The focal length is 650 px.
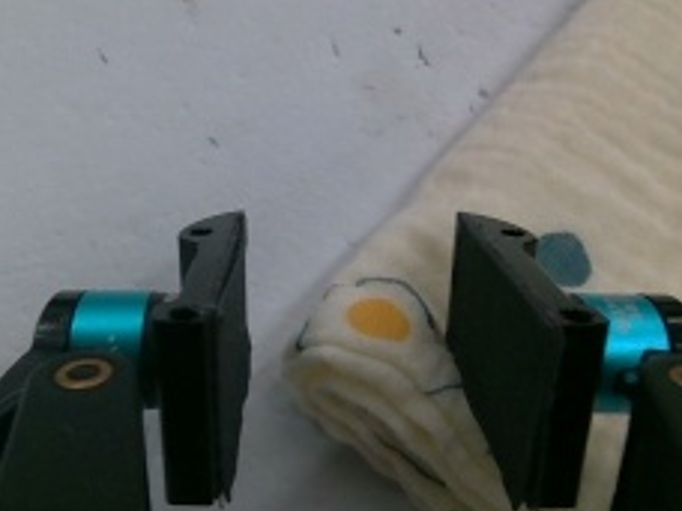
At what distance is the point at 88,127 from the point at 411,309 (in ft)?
0.255

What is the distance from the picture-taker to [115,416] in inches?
2.43

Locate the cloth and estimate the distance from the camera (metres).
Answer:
[614, 177], 0.126 metres

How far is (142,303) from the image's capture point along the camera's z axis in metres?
0.080

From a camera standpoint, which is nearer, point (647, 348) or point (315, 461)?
point (647, 348)

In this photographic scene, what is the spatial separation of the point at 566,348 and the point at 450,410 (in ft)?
0.080

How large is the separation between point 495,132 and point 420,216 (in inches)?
1.23

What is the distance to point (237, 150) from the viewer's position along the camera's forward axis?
0.133 m

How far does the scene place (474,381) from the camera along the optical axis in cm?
8.7

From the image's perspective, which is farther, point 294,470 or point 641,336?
point 294,470

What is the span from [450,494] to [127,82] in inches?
4.02

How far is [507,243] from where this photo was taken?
0.288ft

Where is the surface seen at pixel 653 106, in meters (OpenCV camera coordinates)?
(0.066, -0.032, 0.142)

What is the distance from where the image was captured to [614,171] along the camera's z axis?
0.417ft

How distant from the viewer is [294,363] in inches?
3.70

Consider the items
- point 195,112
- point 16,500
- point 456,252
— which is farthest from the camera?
point 195,112

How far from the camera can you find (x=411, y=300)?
0.319ft

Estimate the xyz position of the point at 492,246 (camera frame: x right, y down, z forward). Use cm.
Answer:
(1.9, -0.1, 8.6)
